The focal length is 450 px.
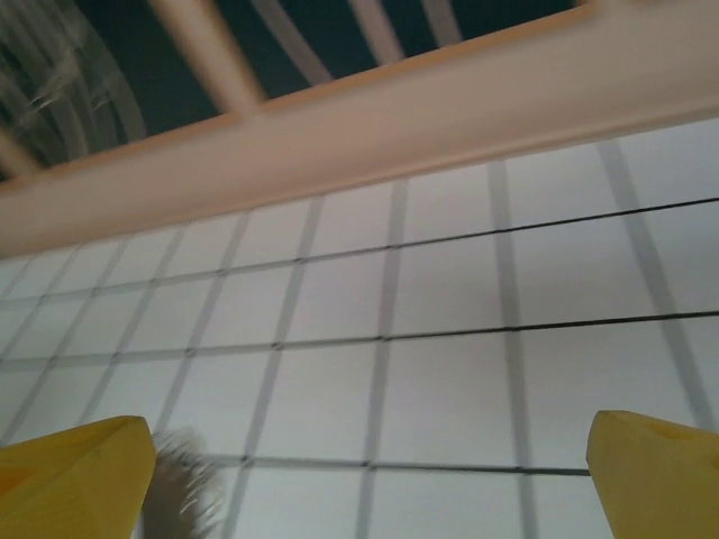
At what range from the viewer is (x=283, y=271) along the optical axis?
45.9 centimetres

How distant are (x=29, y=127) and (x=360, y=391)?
1.688ft

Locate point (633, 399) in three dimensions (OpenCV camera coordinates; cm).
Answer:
(16.8, 7.6, 26.9)

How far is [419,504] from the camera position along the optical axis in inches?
10.81

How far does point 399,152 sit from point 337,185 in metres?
0.09

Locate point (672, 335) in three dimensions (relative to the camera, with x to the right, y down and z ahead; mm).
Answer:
(203, 39, 284)

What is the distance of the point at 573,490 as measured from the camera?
0.25 metres

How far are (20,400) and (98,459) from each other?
1.732ft

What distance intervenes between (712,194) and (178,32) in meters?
0.48

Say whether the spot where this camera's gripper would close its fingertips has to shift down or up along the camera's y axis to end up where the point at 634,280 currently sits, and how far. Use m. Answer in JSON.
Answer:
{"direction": "up", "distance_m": 0.030}

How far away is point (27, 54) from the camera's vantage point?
1.498 ft

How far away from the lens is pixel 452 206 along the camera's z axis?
1.409ft

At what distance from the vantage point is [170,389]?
41.1cm

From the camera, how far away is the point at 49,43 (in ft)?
1.46

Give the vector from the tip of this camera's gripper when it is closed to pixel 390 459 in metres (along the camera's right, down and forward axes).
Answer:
(0.019, 0.091, 0.205)

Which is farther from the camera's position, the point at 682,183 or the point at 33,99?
the point at 33,99

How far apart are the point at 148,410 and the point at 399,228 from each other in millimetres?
290

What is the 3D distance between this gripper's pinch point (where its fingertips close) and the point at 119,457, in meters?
0.05

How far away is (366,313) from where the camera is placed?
38.5 centimetres

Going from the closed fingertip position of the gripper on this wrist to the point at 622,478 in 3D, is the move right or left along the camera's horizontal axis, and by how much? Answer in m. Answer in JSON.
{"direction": "right", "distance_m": 0.047}

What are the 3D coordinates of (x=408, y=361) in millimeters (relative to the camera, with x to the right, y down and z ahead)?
(38, 67, 342)

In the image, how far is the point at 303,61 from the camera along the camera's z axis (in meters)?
0.42

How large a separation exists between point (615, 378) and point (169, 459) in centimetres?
34.0

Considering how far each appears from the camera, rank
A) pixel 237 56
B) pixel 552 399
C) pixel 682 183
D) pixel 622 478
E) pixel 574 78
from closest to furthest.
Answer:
pixel 622 478
pixel 552 399
pixel 682 183
pixel 574 78
pixel 237 56

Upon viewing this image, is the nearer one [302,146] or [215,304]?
[215,304]

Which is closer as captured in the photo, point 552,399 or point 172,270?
point 552,399

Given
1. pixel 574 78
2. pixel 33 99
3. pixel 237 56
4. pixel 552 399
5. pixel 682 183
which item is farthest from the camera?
pixel 33 99
